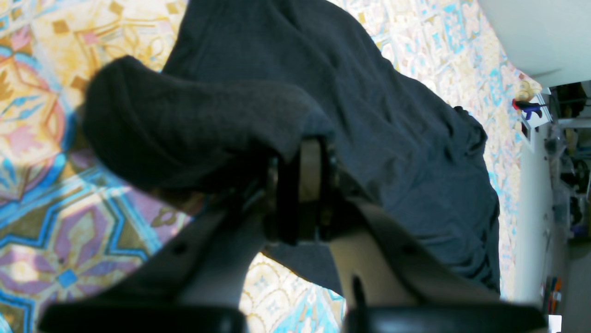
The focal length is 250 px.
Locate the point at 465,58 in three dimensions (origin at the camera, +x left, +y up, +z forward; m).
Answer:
(-0.330, 0.219, 0.497)

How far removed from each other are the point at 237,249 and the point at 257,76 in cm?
16.4

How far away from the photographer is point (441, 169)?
39.2 cm

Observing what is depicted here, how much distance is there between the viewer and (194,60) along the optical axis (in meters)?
0.180

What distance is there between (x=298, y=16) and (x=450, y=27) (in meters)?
0.383

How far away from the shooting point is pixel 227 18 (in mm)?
194

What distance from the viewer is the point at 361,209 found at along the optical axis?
7.9cm

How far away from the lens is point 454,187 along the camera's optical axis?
1.405ft

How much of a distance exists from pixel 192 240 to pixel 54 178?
0.123 metres

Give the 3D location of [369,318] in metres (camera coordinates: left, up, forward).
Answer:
(-0.011, -0.024, 0.040)

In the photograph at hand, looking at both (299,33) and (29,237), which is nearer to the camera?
(29,237)

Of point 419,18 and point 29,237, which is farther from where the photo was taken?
point 419,18

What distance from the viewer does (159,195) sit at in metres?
0.163

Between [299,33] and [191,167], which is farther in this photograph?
[299,33]

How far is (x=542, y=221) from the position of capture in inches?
34.63

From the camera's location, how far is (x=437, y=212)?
1.252 feet

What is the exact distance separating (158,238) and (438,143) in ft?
1.230

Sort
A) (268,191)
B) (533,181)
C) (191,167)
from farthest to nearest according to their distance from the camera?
(533,181)
(191,167)
(268,191)

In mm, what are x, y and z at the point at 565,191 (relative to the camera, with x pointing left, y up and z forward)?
(-1114, -93, 1032)

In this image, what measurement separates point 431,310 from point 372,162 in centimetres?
25.5

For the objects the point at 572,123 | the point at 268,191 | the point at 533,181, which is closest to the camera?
the point at 268,191

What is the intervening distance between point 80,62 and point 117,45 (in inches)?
0.89

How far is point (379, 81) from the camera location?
29.4cm
